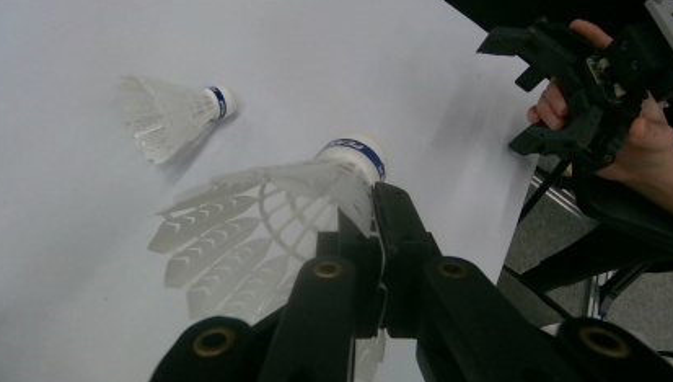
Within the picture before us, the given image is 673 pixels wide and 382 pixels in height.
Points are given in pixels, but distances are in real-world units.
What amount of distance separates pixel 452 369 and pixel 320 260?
0.03 meters

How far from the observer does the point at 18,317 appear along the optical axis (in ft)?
0.69

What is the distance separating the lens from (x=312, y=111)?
0.33 m

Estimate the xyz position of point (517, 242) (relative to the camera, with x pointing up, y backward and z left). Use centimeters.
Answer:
(-18.7, -128.7, -66.0)

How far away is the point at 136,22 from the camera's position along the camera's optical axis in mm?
307

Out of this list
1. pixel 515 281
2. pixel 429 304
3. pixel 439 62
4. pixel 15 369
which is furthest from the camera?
pixel 515 281

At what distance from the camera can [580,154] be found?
10.59 inches

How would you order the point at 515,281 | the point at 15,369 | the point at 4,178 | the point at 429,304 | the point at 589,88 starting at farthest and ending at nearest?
the point at 515,281
the point at 589,88
the point at 4,178
the point at 15,369
the point at 429,304

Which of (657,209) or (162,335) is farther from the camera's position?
(657,209)

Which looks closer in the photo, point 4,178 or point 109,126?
point 4,178

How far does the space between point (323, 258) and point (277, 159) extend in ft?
0.78

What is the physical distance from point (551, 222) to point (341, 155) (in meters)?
1.50

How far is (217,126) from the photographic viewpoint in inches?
11.67

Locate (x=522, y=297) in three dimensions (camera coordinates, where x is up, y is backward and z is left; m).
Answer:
(-0.157, -0.517, -0.273)

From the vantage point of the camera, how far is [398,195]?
0.374 feet

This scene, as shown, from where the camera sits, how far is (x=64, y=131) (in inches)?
10.05

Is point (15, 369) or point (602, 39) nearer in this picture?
point (15, 369)

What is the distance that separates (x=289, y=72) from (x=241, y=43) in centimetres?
5.2

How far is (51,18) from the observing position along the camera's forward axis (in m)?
0.28

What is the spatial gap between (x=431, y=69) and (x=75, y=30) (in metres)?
0.34

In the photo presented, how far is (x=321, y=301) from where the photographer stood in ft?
0.20

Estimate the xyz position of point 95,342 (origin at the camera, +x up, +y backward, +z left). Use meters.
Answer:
(-0.093, -0.216, 0.149)

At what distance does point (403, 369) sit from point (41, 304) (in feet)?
0.81
